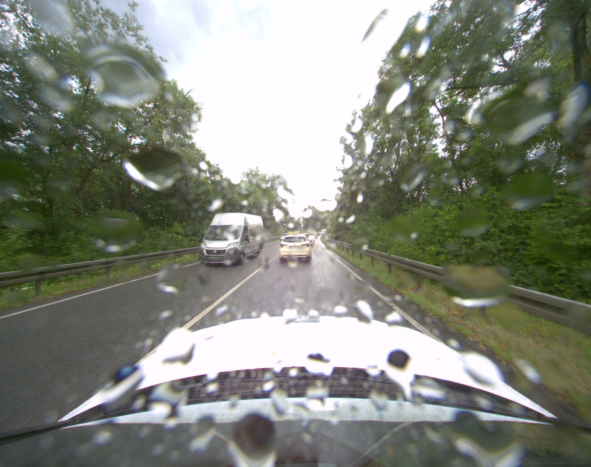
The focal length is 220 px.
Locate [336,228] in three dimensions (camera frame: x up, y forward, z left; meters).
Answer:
(0.43, 29.29, -4.87)

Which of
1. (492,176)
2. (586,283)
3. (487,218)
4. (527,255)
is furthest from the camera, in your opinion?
(492,176)

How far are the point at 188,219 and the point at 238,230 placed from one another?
8.94 meters

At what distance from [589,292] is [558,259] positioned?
0.68 meters

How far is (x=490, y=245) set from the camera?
230 inches

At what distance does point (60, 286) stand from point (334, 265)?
9.64m

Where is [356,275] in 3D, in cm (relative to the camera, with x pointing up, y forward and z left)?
(-148, 770, -196)

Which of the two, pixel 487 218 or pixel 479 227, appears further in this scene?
pixel 487 218

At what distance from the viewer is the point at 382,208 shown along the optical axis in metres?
22.7

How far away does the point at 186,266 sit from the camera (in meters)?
10.7

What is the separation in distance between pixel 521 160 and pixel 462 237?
627cm

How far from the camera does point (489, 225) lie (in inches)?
259

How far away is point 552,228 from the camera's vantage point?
4.81m

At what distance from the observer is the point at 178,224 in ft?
58.9

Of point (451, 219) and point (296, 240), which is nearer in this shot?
point (451, 219)

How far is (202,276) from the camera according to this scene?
8.10 metres

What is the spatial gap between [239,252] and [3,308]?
7.24 meters

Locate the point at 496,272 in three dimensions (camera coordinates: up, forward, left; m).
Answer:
(-1.02, 5.70, -5.08)

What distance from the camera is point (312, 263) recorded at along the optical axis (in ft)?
35.3

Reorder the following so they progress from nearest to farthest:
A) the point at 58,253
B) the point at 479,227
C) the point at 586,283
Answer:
the point at 586,283 → the point at 479,227 → the point at 58,253

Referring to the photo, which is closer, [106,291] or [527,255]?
[527,255]

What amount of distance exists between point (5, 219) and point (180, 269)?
594cm

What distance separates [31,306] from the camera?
486 centimetres
